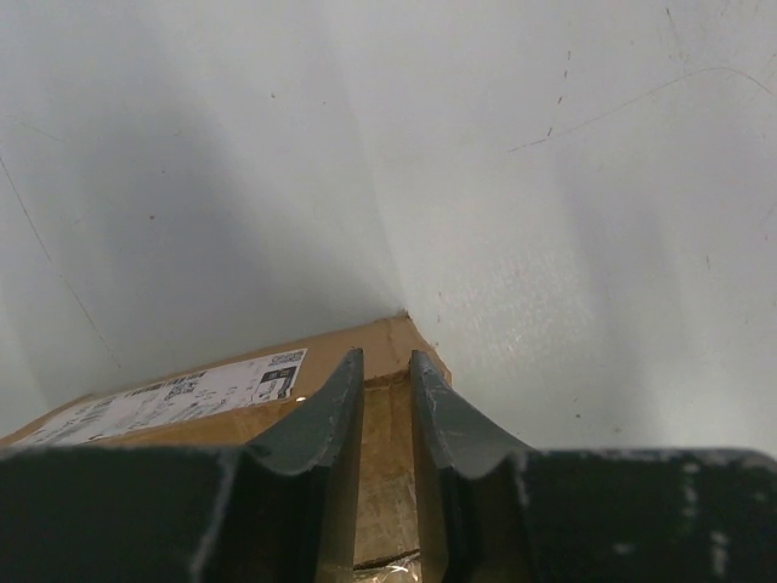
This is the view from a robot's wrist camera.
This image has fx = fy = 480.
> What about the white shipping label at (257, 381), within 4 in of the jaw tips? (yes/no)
yes
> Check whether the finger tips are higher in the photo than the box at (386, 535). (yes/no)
yes
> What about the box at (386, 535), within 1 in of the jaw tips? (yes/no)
no
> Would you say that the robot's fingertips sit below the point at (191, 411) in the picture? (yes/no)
no
